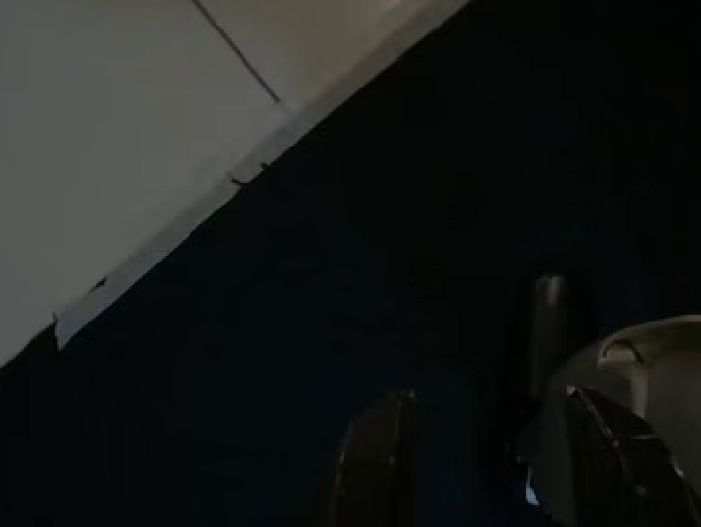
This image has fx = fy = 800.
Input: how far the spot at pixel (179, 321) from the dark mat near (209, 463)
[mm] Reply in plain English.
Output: The real-world distance between the spot at pixel (179, 321) and the dark mat near (209, 463) is approximately 113 mm.
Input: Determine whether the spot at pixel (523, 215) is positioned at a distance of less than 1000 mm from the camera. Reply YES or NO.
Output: YES
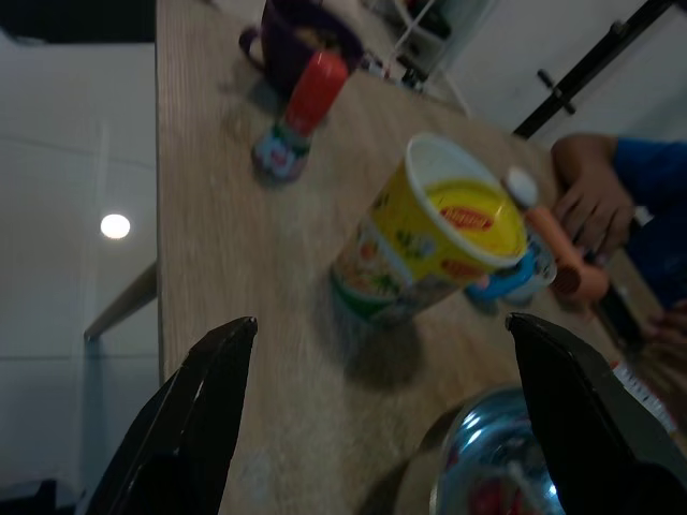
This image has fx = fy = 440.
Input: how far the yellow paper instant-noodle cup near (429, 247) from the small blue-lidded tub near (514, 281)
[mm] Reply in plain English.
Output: The real-world distance between the yellow paper instant-noodle cup near (429, 247) and the small blue-lidded tub near (514, 281) is approximately 174 mm.
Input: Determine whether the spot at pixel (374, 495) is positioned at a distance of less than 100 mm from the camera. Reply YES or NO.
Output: NO
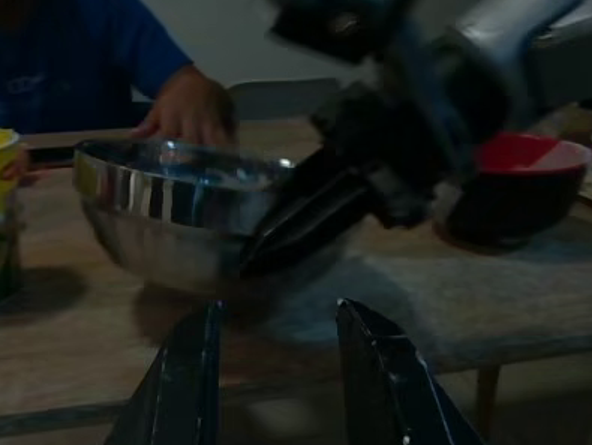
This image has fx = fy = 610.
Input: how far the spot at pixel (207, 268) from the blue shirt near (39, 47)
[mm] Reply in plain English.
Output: The real-world distance between the spot at pixel (207, 268) and the blue shirt near (39, 47) is approximately 724 mm.
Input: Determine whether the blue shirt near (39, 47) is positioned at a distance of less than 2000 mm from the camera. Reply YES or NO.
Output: YES
